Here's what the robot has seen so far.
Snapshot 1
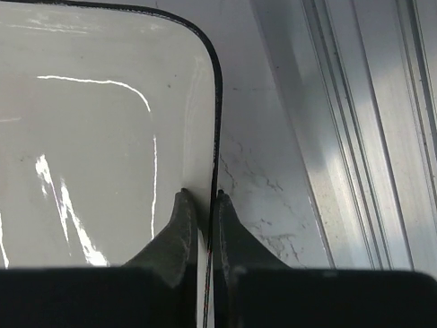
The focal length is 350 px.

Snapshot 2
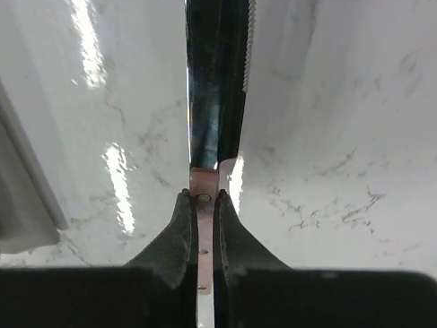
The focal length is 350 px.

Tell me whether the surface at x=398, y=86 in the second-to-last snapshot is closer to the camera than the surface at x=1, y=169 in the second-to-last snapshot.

yep

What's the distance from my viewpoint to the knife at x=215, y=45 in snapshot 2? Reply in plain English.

From where the picture was taken, the knife at x=215, y=45 in snapshot 2 is about 0.102 m away.

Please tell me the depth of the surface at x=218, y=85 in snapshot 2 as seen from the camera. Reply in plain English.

The surface at x=218, y=85 in snapshot 2 lies at roughly 0.109 m from the camera.

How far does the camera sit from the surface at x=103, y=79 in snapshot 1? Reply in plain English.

Relative to the camera, the surface at x=103, y=79 in snapshot 1 sits at a depth of 0.147 m.

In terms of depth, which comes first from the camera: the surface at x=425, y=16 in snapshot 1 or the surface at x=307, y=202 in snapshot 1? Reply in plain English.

In the depth comparison of the surface at x=425, y=16 in snapshot 1 and the surface at x=307, y=202 in snapshot 1, the closer one is the surface at x=425, y=16 in snapshot 1.

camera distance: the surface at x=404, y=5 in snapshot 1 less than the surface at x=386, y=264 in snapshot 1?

yep

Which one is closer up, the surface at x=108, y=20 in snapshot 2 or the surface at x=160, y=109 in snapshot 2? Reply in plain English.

Comparing how far the surface at x=108, y=20 in snapshot 2 and the surface at x=160, y=109 in snapshot 2 are from the camera, the nearer is the surface at x=108, y=20 in snapshot 2.

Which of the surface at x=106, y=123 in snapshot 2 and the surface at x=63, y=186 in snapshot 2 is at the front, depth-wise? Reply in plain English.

When the surface at x=106, y=123 in snapshot 2 and the surface at x=63, y=186 in snapshot 2 are compared by distance to the camera, the closer is the surface at x=106, y=123 in snapshot 2.

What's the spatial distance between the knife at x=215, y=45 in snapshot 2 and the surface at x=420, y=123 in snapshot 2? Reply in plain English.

The straight-line distance between the knife at x=215, y=45 in snapshot 2 and the surface at x=420, y=123 in snapshot 2 is 0.083 m.

